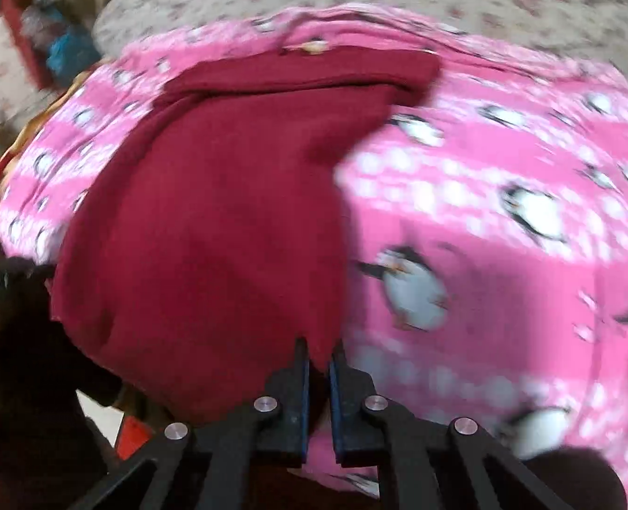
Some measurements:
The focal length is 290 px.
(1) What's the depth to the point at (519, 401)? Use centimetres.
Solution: Seen from the camera, the point at (519, 401) lies at a depth of 10.7 cm.
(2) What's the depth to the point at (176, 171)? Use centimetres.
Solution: Seen from the camera, the point at (176, 171) lies at a depth of 21.7 cm.
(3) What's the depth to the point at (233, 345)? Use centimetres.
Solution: Seen from the camera, the point at (233, 345) lies at a depth of 14.3 cm.
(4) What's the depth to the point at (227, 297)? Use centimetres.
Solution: Seen from the camera, the point at (227, 297) lies at a depth of 15.4 cm.
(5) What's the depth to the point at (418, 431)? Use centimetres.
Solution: Seen from the camera, the point at (418, 431) lies at a depth of 6.2 cm.
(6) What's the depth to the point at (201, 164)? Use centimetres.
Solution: Seen from the camera, the point at (201, 164) lies at a depth of 21.2 cm.
